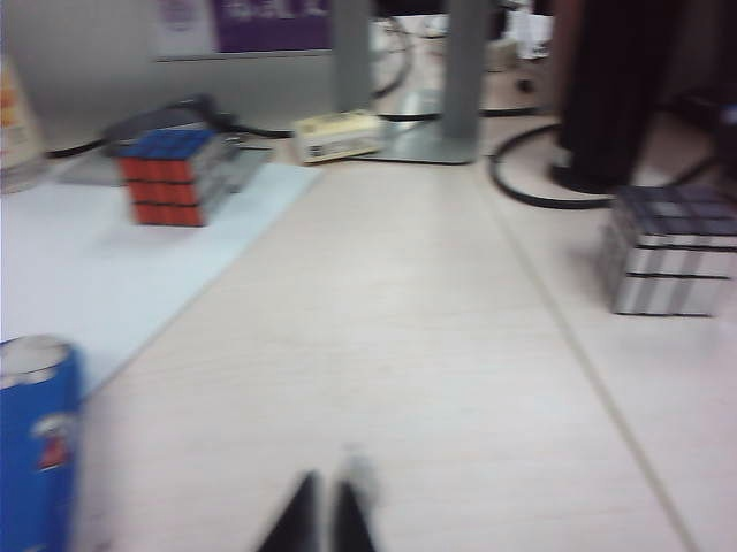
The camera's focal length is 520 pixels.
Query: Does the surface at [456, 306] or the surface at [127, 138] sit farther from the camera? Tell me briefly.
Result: The surface at [127, 138] is further away.
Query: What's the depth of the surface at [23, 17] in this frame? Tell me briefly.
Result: Depth: 48.3 centimeters.
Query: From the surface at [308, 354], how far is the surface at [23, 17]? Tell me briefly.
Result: About 44.8 centimeters, straight-line.
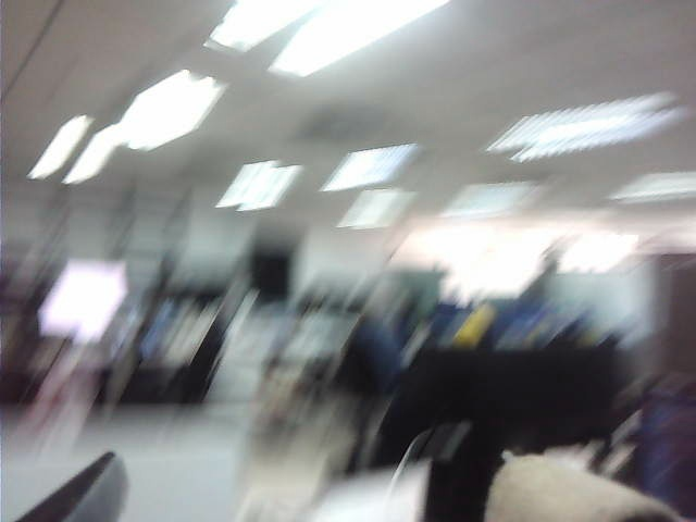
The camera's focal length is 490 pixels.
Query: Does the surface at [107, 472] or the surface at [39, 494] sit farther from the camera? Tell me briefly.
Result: The surface at [39, 494] is further away.
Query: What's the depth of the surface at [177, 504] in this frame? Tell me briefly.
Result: Depth: 66.9 centimeters.
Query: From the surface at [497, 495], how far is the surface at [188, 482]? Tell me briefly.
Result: About 68.5 centimeters, straight-line.
